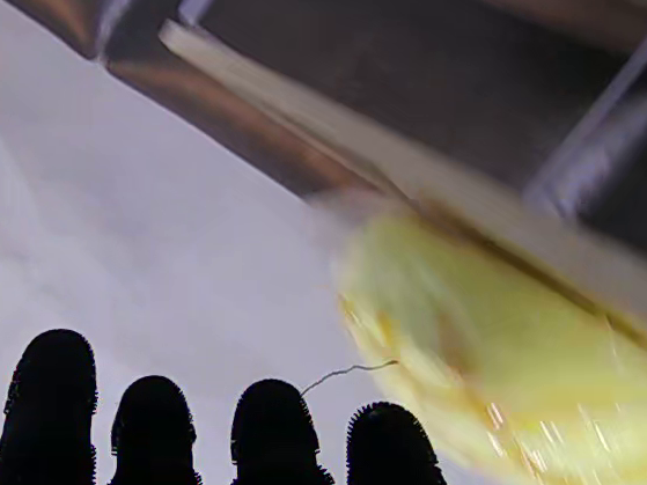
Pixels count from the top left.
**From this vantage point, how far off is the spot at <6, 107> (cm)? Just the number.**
55.3

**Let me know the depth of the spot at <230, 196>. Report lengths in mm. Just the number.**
496

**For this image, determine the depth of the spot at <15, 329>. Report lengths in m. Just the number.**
0.517

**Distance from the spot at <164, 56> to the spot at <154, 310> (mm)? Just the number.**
215

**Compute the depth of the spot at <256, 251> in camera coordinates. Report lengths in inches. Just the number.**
19.1

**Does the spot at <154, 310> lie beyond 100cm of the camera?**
Nope.

